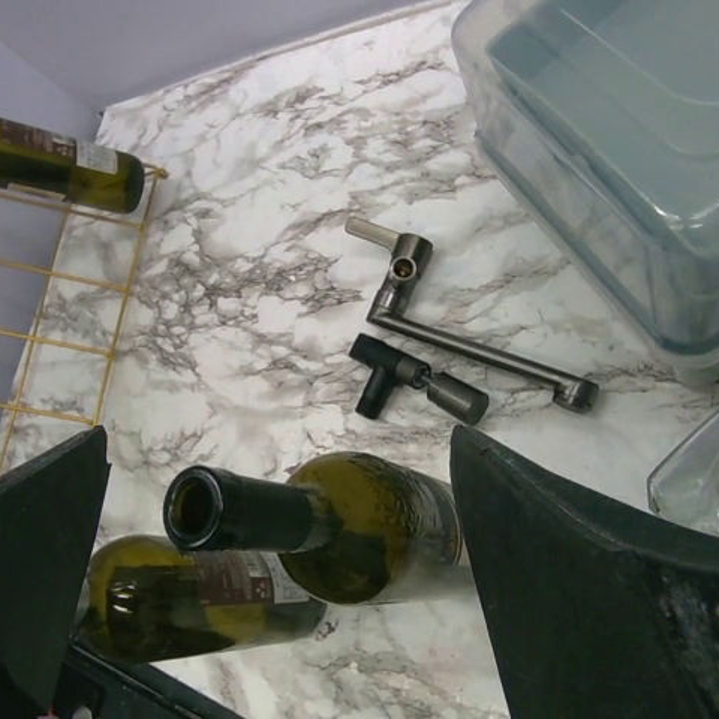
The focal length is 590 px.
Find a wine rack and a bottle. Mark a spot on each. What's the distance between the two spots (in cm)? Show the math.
Wine rack: at (14, 408), depth ~ 81.0 cm
Bottle: at (363, 531), depth ~ 25.7 cm
Offset in the image plane ~ 42.4 cm
Depth offset = 81.0 - 25.7 = 55.3 cm
Total distance = sqrt(offset in the image plane**2 + depth offset**2) = sqrt(42.4**2 + 55.3**2) = 69.7 cm
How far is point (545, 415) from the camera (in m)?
0.427
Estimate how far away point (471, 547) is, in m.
0.130
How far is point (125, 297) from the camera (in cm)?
75.0
